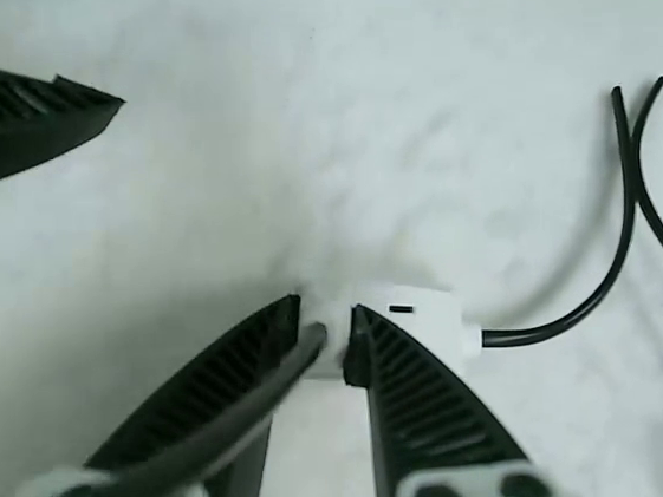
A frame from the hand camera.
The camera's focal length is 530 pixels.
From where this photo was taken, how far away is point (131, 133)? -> Roughly 16.1 centimeters from the viewpoint.
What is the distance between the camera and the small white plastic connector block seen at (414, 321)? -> 14.9 centimeters, roughly.
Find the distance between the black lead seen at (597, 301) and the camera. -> Estimated at 16.7 centimeters.
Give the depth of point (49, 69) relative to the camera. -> Point (49, 69) sits about 16.2 centimeters away.
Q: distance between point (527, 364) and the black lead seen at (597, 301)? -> Around 3.2 centimeters, point to point.
